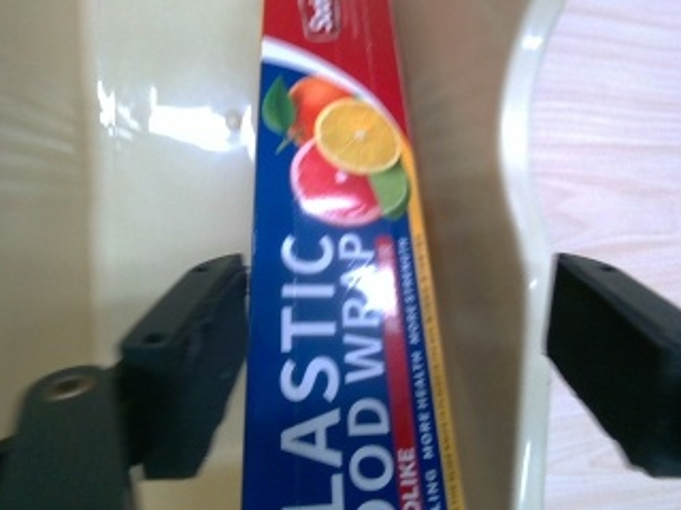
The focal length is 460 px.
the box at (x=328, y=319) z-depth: 12 cm
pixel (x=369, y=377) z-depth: 12 cm
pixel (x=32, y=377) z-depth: 17 cm
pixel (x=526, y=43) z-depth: 12 cm
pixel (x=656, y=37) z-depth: 29 cm
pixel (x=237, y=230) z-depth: 25 cm
